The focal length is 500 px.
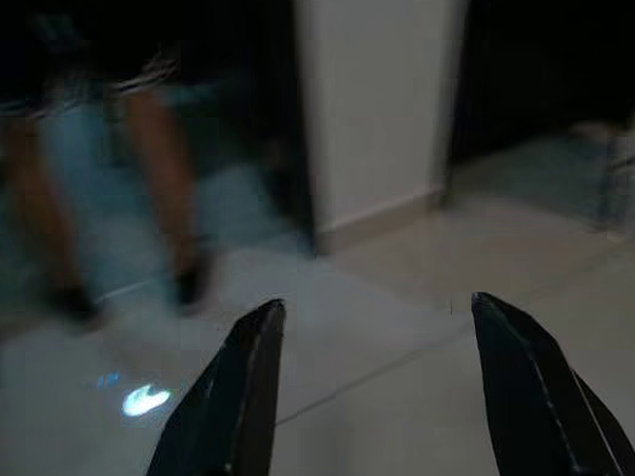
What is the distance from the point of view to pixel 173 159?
93.9cm

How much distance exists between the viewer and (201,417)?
7.1 centimetres

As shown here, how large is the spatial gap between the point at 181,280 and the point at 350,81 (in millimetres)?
539

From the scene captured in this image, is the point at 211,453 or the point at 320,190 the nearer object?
the point at 211,453

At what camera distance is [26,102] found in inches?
34.63

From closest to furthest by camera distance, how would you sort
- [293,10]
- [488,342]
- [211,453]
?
[211,453]
[488,342]
[293,10]

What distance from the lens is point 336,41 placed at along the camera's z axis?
0.91m

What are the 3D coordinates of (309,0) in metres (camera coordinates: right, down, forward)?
(-0.012, -0.399, 0.855)

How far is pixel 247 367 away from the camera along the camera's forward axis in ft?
0.27

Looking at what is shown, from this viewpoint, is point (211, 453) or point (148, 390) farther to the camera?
point (148, 390)

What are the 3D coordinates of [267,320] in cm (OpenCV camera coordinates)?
(-0.9, 1.6, 9.6)

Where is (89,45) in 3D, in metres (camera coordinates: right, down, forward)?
(-0.375, -0.317, 0.851)

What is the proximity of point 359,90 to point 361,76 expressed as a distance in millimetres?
26

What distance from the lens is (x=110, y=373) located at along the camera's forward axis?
102.1cm

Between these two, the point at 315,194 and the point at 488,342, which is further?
the point at 315,194

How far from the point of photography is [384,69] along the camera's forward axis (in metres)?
0.97

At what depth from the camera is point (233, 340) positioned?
0.293 feet

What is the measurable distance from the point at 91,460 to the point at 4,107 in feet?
2.07

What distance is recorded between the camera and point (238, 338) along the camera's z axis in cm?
8.9

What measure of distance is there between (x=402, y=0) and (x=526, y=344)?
95.0cm

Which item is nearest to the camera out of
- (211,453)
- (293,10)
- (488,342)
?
(211,453)

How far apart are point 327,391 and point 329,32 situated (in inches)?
25.90

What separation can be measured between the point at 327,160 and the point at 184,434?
995 mm
